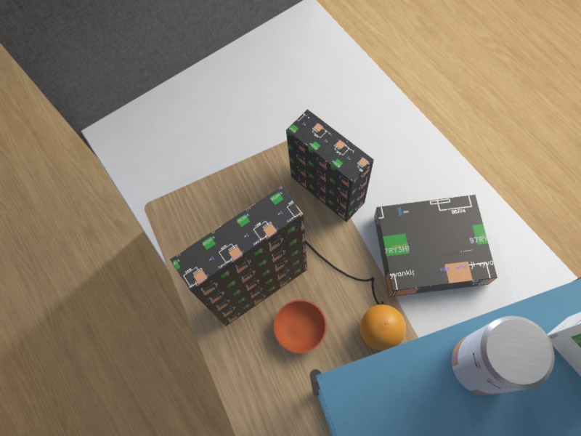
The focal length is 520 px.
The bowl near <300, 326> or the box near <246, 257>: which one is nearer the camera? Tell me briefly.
The box, by the look of it.
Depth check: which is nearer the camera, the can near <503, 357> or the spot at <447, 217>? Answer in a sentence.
The can near <503, 357> is nearer.
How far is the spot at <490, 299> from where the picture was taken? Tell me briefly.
Around 100.7 centimeters.
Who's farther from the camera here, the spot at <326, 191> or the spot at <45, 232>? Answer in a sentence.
The more distant is the spot at <45, 232>.
